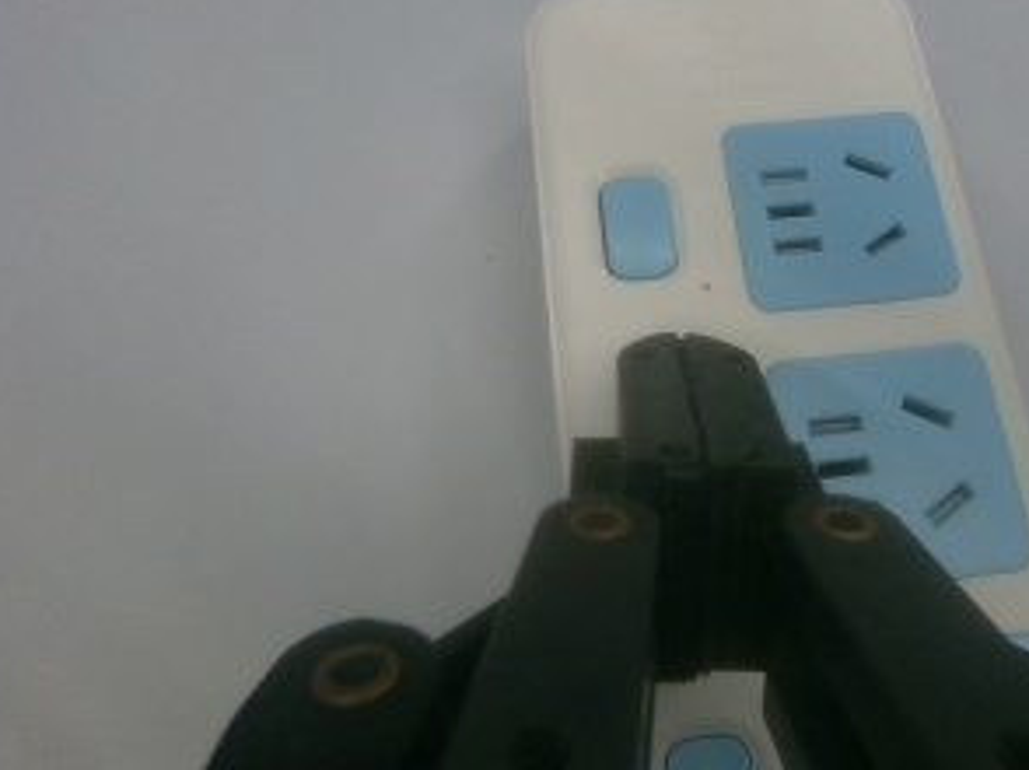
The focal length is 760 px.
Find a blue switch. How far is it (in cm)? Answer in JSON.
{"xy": [635, 225], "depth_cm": 12.4}
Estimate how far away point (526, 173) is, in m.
0.161
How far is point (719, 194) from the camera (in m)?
0.126
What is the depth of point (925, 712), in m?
0.049
